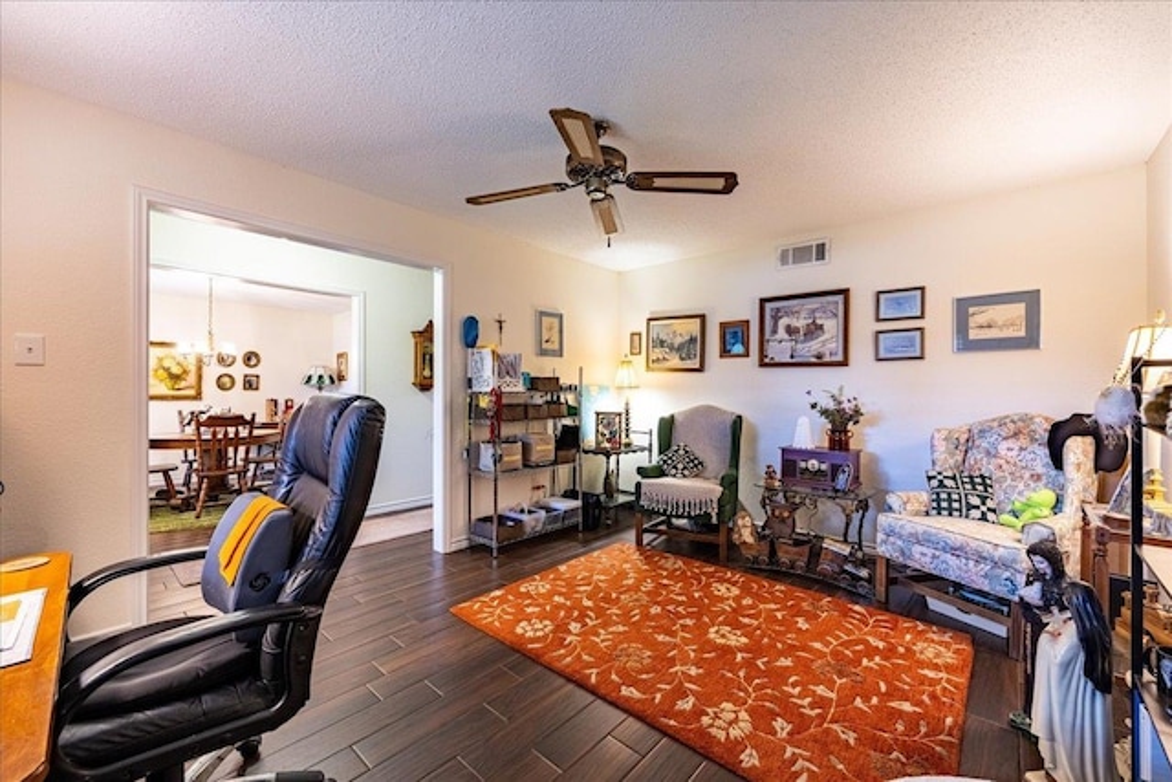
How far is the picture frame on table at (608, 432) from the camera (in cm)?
456.6
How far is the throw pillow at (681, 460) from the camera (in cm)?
403.9
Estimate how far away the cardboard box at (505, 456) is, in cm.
374.6
